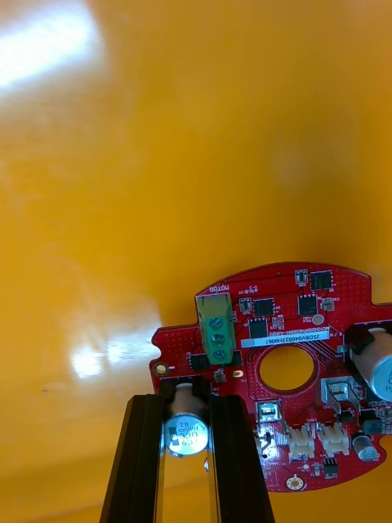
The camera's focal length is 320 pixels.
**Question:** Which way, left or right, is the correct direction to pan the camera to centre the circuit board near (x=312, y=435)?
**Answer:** right

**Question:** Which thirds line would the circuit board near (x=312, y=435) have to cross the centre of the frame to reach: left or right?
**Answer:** left

